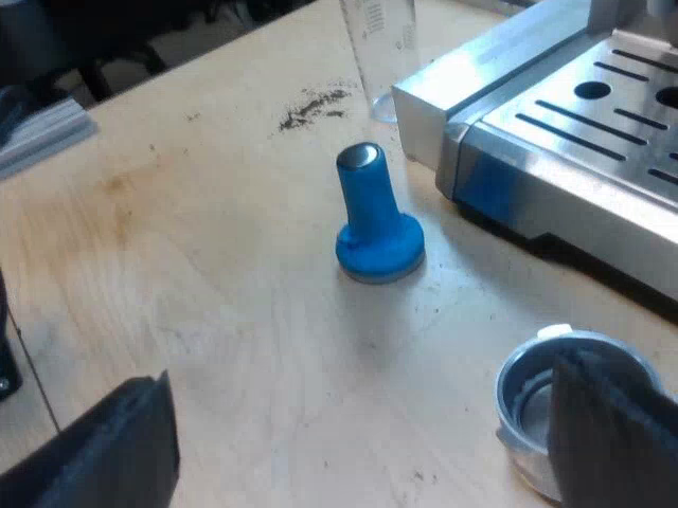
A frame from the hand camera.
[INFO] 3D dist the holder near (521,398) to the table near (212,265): 0.21 m
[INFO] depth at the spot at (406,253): 0.35 m
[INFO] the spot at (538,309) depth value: 0.32 m
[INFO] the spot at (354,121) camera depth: 0.49 m
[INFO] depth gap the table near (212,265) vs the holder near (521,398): 0.13 m
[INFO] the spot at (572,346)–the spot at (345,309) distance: 0.13 m
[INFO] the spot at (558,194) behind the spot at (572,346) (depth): 0.04 m
